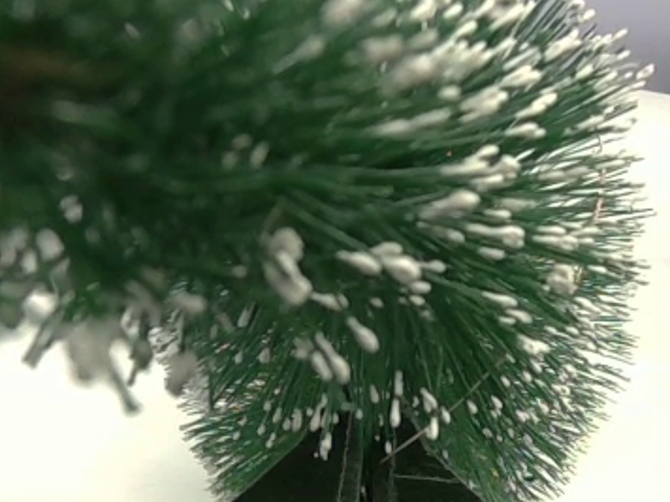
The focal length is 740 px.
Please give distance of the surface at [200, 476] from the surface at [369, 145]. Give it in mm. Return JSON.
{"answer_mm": 359}
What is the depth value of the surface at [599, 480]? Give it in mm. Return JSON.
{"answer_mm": 411}
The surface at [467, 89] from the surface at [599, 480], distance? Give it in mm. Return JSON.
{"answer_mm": 371}
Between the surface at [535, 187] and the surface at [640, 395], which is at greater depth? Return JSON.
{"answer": "surface at [640, 395]"}
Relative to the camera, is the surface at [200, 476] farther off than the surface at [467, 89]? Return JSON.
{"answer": true}
